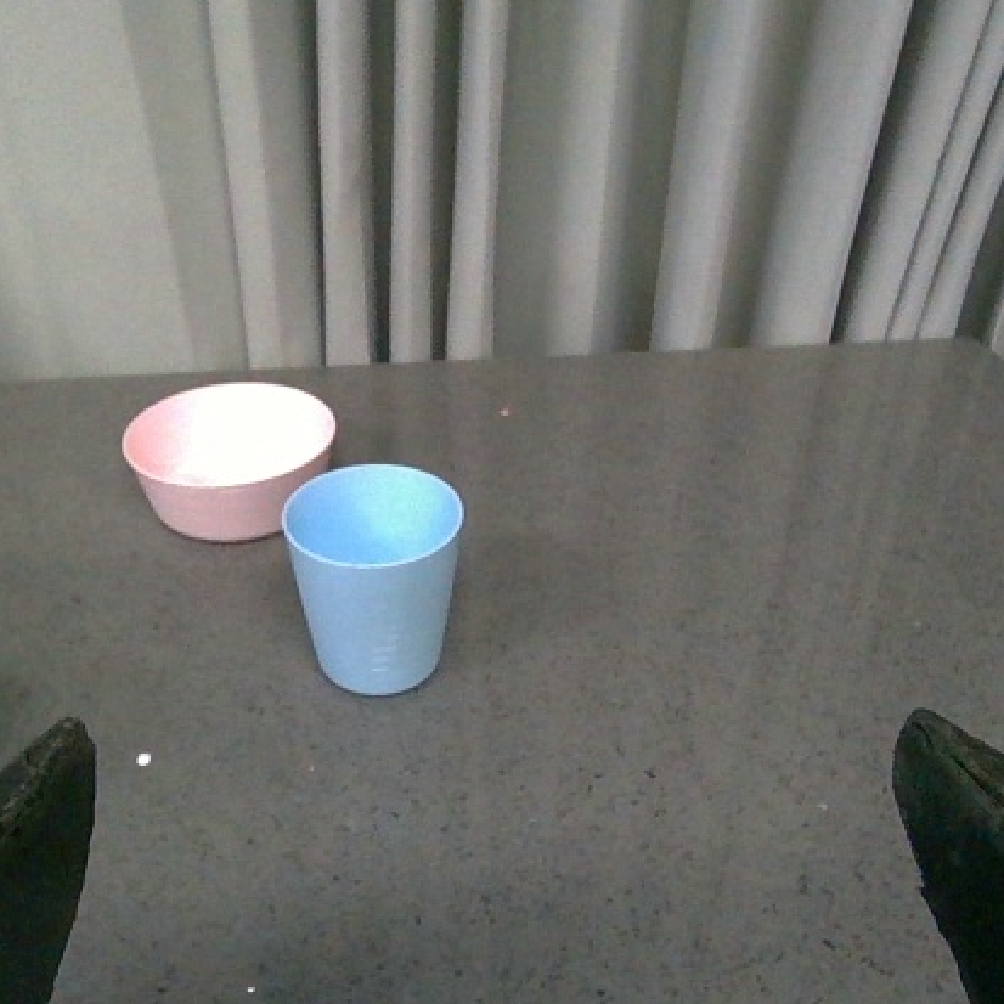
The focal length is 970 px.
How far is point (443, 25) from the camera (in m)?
0.606
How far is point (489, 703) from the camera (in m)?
0.426
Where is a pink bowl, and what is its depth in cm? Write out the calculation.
Position in the image: (220, 453)
Edge pixels: (127, 461), (326, 461)
Span in pixels = 326 - 127 = 199 px
True span ≈ 11.3 cm
Depth = focal length * true span / span in pixels = 970 * 11.3 / 199 = 55.1 cm
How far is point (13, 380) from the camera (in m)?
0.719
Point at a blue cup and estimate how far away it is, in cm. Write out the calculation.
Position in the image: (370, 526)
Edge pixels: (373, 465), (373, 694)
Span in pixels = 694 - 465 = 229 px
True span ≈ 10.3 cm
Depth = focal length * true span / span in pixels = 970 * 10.3 / 229 = 43.6 cm
